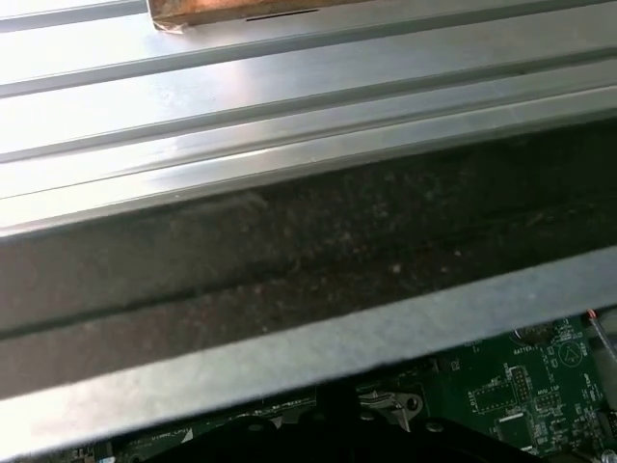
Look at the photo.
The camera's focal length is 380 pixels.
The surface at (285, 45) — depth (mm)? Just the number. 223
Check: the slotted aluminium table at pixel (290, 106) nearer than 440 mm to camera? Yes
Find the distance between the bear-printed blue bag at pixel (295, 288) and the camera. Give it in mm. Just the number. Bear-printed blue bag not found
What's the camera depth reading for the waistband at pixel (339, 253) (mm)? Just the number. Not in the image
Could you estimate how far the surface at (576, 417) is from the camera (mm)? Just the number. 183
